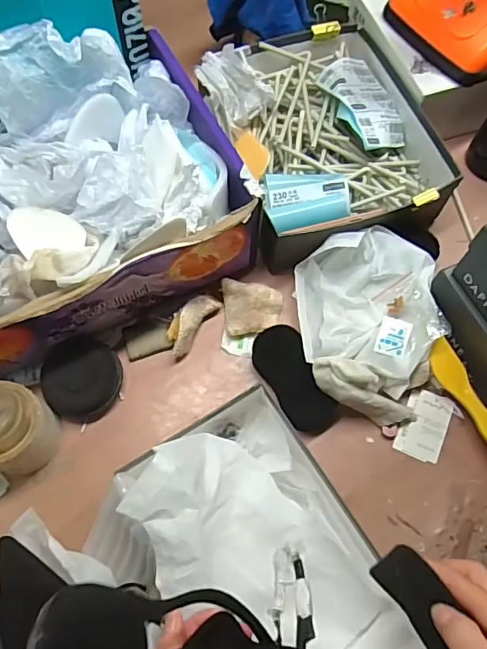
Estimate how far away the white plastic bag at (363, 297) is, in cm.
60.5
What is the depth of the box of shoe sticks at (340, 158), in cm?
67.5
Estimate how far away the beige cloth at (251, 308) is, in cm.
64.0
